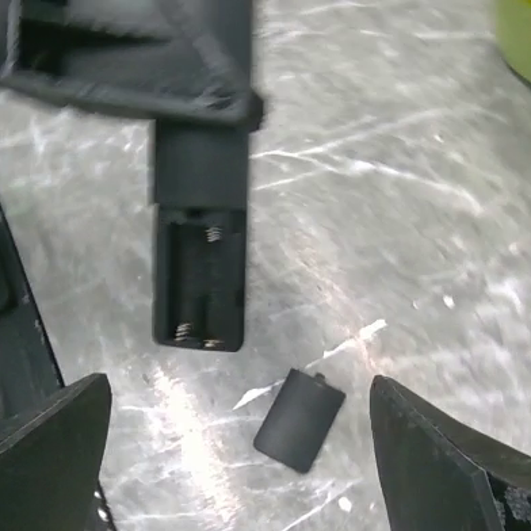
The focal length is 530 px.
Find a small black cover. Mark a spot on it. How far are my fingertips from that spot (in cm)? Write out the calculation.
Where the fingertips would meet: at (237, 388), depth ~ 14.9 cm
Small black cover: at (302, 413), depth ~ 33.1 cm
Forward = object depth - fingertip depth = 33.1 - 14.9 = 18.2 cm
Right of the fingertips ~ 3.4 cm
Down from the fingertips ~ 3.8 cm
Total distance = sqrt(forward**2 + right**2 + down**2) = sqrt(18.2**2 + 3.4**2 + 3.8**2) = 18.9 cm
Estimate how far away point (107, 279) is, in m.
0.402
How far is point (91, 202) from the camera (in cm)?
43.2
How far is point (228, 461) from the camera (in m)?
0.335
